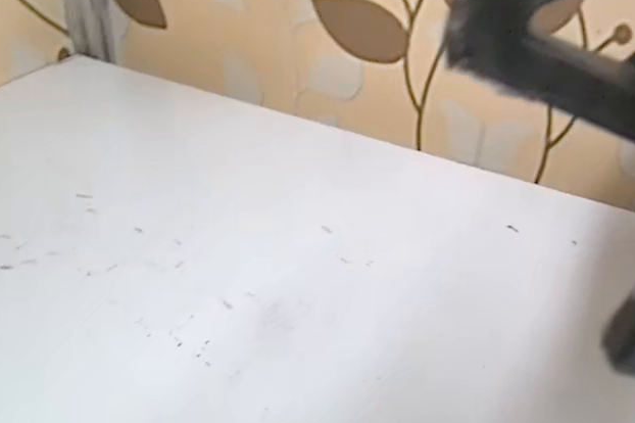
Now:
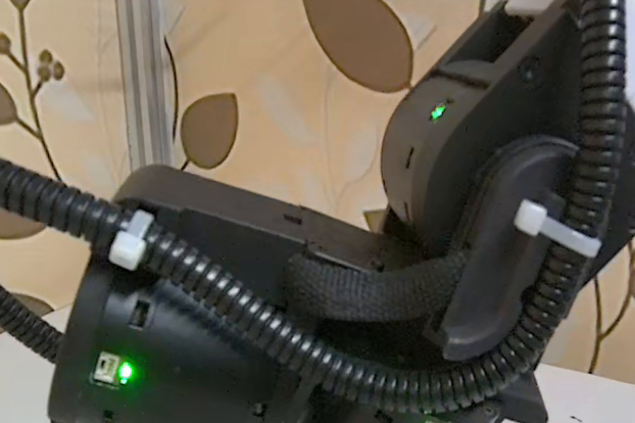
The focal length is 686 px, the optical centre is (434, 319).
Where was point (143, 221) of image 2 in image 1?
moved
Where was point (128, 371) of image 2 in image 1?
moved
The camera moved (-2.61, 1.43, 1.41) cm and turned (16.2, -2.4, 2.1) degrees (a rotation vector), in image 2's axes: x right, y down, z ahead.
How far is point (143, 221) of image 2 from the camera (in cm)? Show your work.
Same point in image 1: it moved, so can't triangulate
Estimated depth ≈ 16.3 cm
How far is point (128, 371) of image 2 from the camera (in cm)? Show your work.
Same point in image 1: it moved, so can't triangulate
Estimated depth ≈ 17.4 cm
